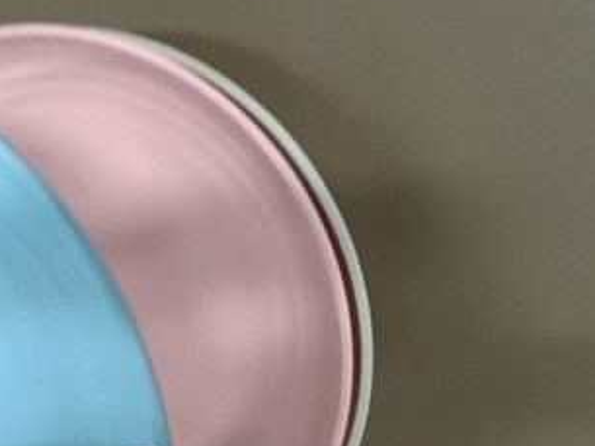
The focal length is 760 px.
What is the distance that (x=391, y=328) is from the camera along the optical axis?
0.237 m

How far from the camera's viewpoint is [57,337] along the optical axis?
164 mm

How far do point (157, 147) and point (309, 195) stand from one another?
51 mm

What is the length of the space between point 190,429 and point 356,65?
12.6 cm

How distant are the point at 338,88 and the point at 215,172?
4.5 cm

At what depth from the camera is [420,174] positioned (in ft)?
0.750

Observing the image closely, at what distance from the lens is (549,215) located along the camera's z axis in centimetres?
22.4

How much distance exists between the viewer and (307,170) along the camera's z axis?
0.733ft

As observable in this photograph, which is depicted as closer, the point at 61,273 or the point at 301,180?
the point at 61,273

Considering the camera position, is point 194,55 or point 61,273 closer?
point 61,273

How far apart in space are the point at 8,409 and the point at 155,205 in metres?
0.085

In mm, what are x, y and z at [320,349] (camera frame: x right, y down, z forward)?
(6, 38, 227)

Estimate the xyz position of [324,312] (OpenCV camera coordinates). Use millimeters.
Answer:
(8, 26, 225)

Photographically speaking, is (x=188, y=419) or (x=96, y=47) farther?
(x=188, y=419)

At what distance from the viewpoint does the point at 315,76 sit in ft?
0.757

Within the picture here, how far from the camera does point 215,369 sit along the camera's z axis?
23.9 centimetres

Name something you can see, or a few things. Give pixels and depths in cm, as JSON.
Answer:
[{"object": "beige plate", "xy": [356, 337], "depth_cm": 22.3}, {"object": "pink plate", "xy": [215, 279], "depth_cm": 23.5}]

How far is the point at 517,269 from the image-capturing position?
227 mm
